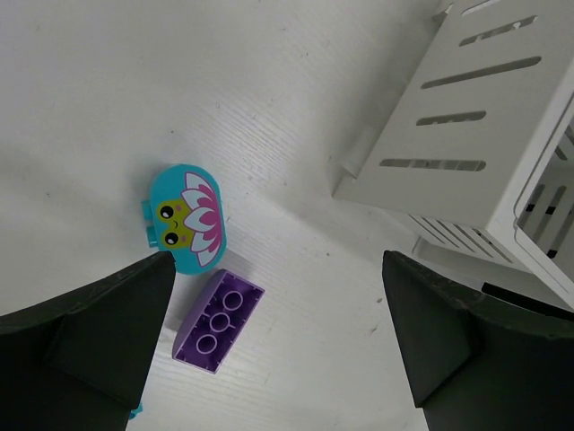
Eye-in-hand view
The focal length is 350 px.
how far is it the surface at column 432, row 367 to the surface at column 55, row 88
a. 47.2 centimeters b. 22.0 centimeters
b. 22.0 centimeters
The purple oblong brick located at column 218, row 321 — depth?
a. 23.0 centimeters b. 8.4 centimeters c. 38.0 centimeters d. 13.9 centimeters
a. 23.0 centimeters
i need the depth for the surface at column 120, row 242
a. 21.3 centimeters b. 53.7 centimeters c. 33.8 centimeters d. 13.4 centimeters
a. 21.3 centimeters
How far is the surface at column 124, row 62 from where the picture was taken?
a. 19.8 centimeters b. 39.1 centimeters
a. 19.8 centimeters
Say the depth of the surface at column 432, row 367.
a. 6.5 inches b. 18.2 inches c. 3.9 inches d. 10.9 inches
c. 3.9 inches
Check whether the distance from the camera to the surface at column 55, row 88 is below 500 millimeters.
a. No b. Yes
b. Yes
